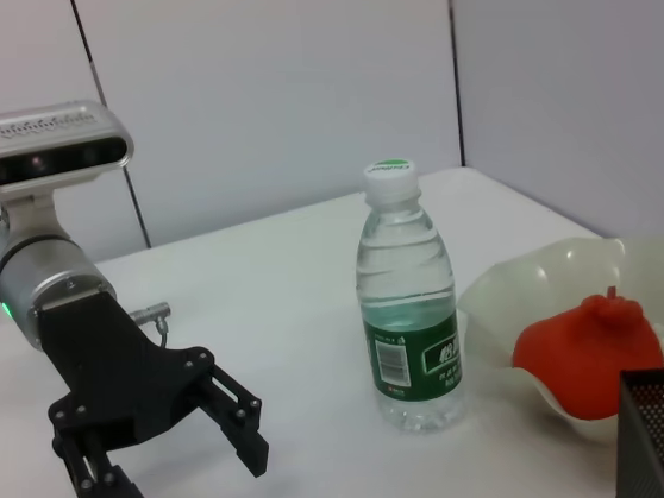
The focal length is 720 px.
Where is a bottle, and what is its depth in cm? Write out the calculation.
Position in the image: (408, 304)
Edges: (360, 304), (454, 286)
Apparent size = √((454 - 360)² + (304 - 286)²) = 96 px
Physical size ≈ 5.9 cm
Distance = focal length · physical size / apparent size = 720 · 5.9 / 96 = 44.2 cm
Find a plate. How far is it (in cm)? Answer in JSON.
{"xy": [545, 291], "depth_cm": 55.1}
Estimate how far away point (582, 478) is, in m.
0.42
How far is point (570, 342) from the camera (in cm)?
43.7
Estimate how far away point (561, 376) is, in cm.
42.5
